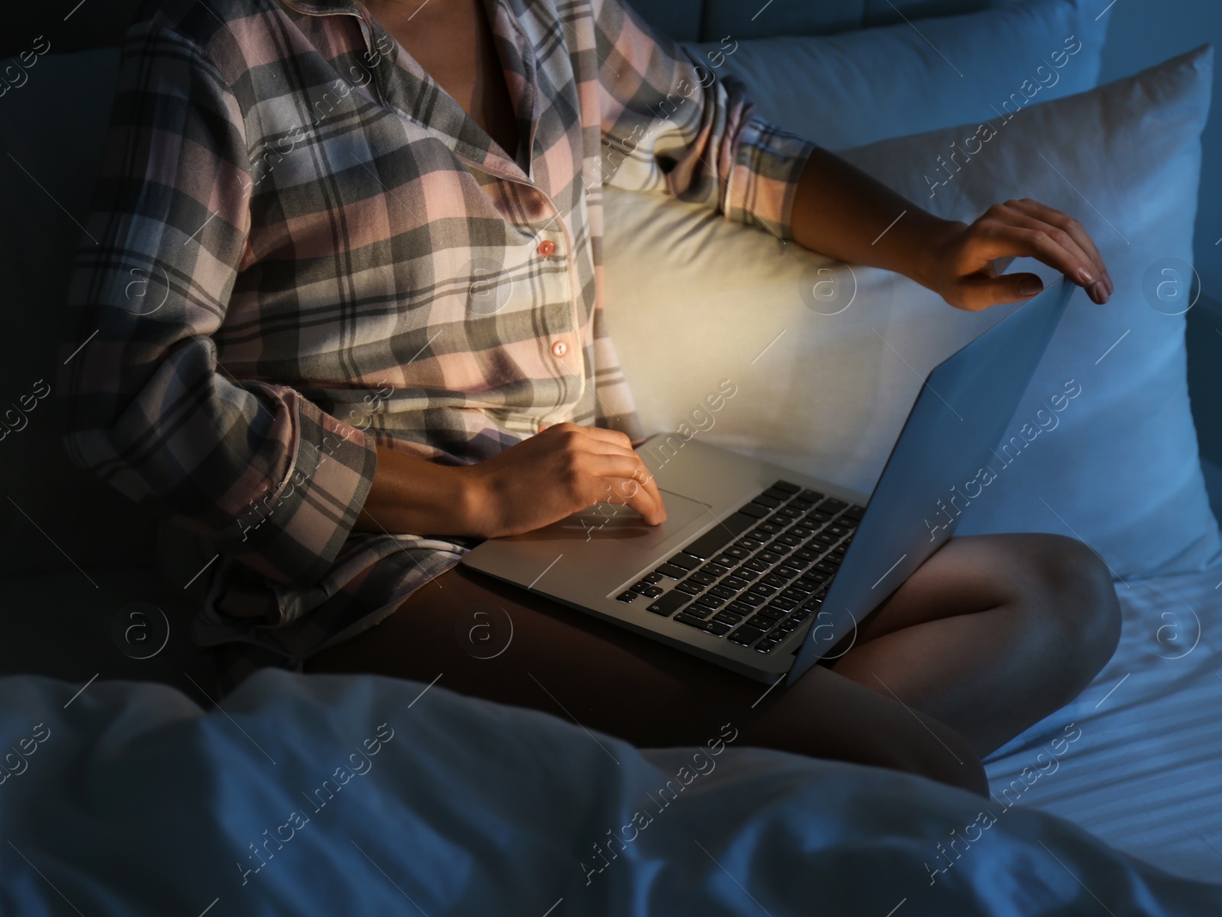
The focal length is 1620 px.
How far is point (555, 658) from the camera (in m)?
1.052
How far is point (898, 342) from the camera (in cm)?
131.6
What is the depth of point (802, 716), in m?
1.007
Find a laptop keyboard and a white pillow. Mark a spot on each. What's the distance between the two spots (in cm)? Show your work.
Laptop keyboard: pixel (755, 566), depth ~ 113.3 cm
White pillow: pixel (907, 330), depth ~ 131.7 cm
Gap in the image plane ~ 22.4 cm
Depth gap = 131.7 - 113.3 = 18.4 cm
Total distance = sqrt(gap in the image plane**2 + depth gap**2) = sqrt(22.4**2 + 18.4**2) = 29.0 cm
